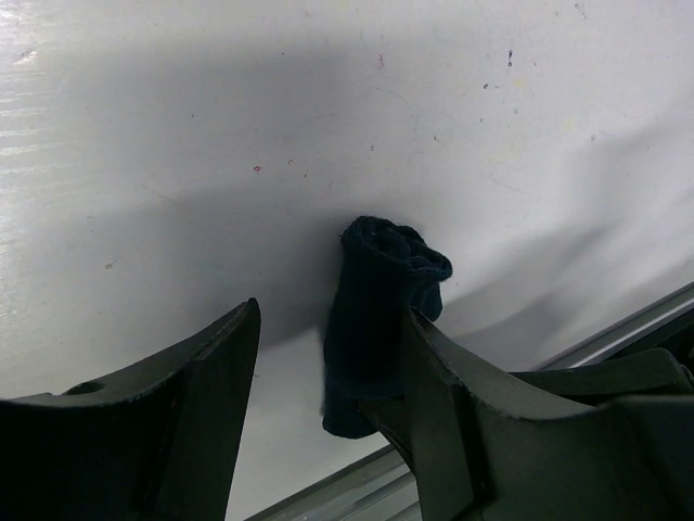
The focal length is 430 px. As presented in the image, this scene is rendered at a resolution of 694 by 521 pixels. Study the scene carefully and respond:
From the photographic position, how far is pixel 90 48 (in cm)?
11.1

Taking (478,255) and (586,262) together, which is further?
(586,262)

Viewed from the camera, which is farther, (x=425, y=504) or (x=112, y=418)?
(x=425, y=504)

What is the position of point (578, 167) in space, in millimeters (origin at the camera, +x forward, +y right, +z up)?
(219, 121, 50)

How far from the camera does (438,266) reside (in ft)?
0.523

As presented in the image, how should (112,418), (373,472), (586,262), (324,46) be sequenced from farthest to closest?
(586,262) → (373,472) → (324,46) → (112,418)

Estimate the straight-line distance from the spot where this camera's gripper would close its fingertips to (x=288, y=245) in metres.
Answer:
0.030

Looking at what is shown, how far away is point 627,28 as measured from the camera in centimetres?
20.0

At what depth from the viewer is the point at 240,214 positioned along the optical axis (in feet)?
0.478

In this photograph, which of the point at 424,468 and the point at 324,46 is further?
the point at 324,46

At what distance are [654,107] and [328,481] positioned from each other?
267mm

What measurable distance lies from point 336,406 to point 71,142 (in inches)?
5.35

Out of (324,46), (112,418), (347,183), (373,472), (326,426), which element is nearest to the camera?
(112,418)

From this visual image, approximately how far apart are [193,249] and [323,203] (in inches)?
1.94

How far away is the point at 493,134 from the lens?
185 millimetres

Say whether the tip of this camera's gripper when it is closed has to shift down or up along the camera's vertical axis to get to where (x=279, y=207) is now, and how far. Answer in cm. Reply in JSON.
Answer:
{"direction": "up", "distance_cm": 3.7}

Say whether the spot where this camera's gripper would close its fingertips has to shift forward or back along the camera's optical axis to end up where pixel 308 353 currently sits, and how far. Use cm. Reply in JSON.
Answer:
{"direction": "forward", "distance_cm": 3.1}

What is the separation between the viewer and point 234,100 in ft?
0.433

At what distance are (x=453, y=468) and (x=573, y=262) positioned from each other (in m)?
0.210

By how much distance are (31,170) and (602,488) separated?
0.140 metres

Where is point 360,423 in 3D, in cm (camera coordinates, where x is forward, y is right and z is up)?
(18.5, 0.7, -7.0)

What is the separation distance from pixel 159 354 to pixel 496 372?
0.244ft

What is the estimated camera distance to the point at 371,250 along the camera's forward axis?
0.149 meters

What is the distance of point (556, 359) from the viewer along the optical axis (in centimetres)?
27.8

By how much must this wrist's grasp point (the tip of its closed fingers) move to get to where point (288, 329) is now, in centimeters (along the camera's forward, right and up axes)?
(2.3, -1.7, -0.9)

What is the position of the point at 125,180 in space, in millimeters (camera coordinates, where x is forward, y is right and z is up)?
(126, -66, 25)

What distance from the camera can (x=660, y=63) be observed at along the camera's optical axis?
220 mm
